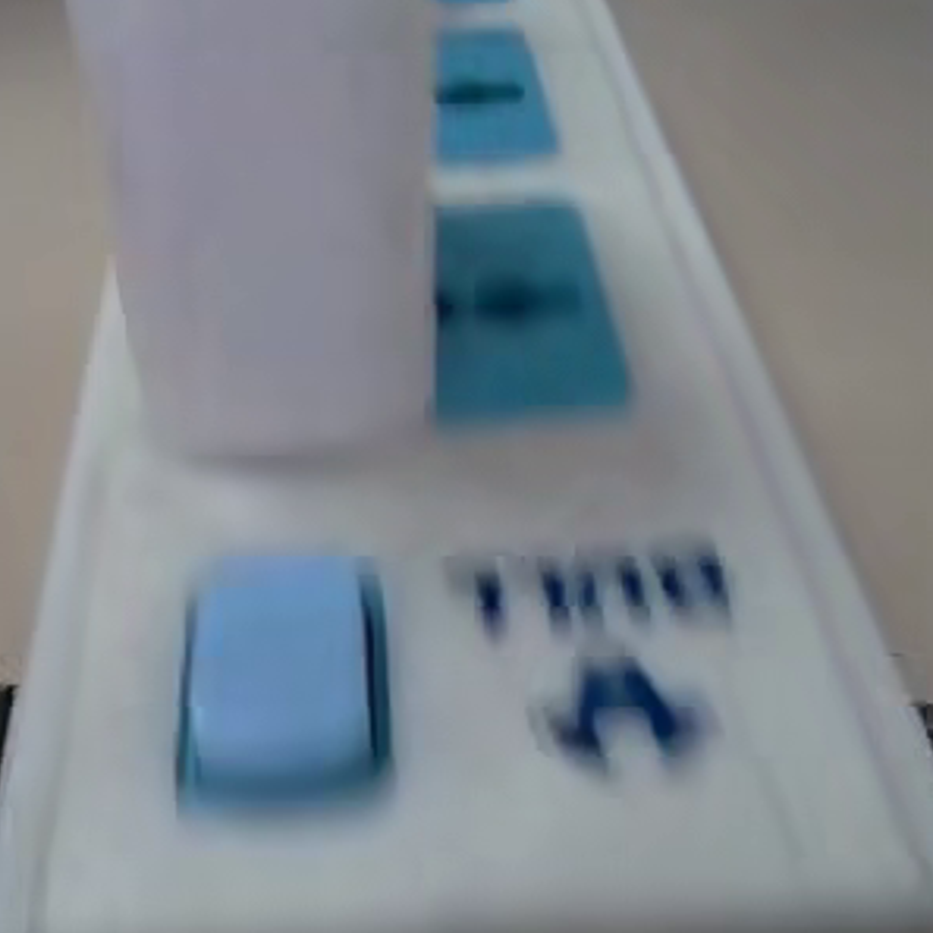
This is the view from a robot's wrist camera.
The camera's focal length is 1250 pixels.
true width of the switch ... 12 millimetres.
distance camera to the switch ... 76 millimetres.
